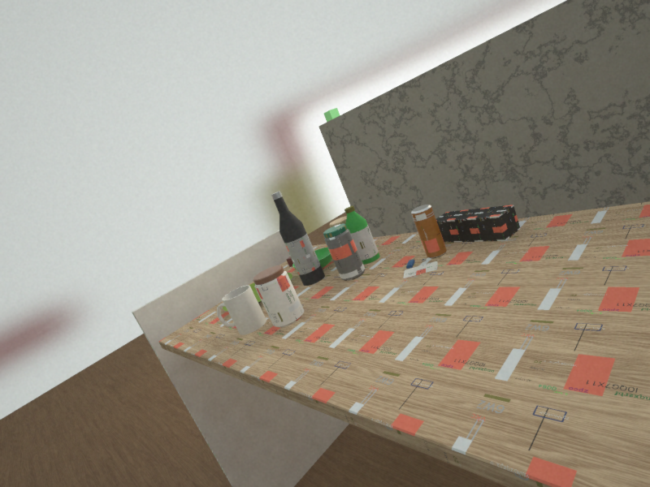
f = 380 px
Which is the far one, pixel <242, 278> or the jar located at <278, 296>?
pixel <242, 278>
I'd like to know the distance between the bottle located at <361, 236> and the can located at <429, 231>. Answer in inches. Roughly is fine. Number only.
9
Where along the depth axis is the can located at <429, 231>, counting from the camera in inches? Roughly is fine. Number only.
38
